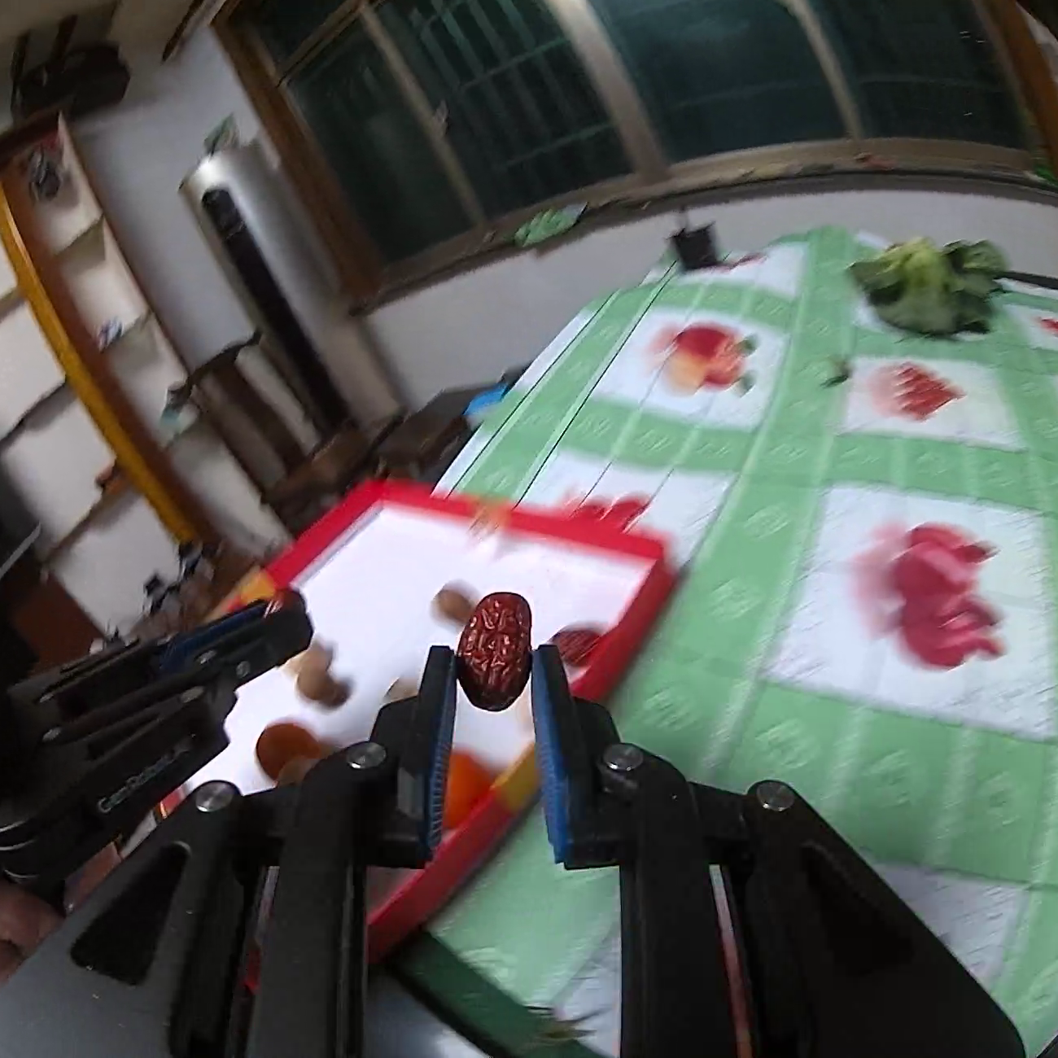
Query: How long would the red date @ (492, 652) be if I held it up to a ruler, in cm? No need to be exact. Answer in JSON.
Result: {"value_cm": 3}
Query: Width of the red date @ (492, 652) please. (in cm) No need to be exact. Answer in JSON.
Result: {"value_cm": 2}
Query: What depth does the camera see the red date @ (492, 652) at, in cm? No need to be exact. Answer in JSON.
Result: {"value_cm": 12}
